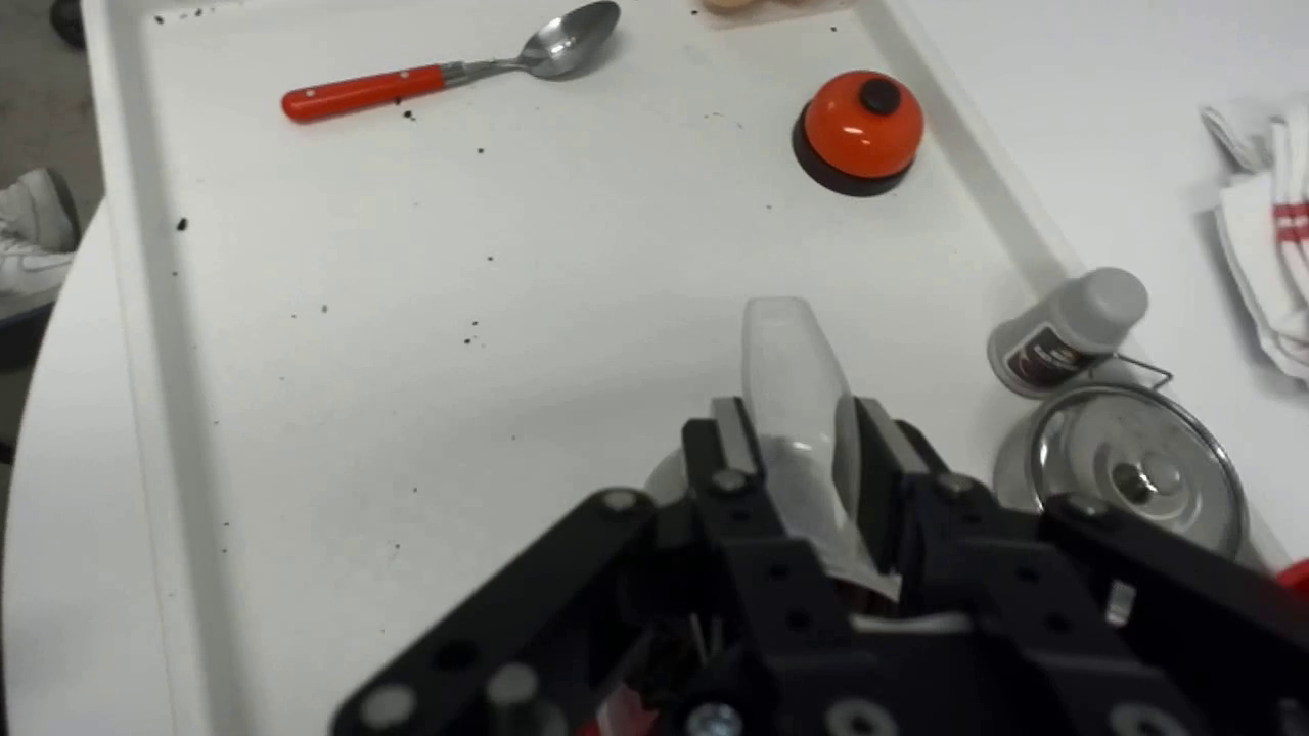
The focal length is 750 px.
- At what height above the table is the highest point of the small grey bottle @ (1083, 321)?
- 74 millimeters.
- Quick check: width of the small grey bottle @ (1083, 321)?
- 38 millimeters.
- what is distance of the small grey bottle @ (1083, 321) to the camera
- 336 millimeters.
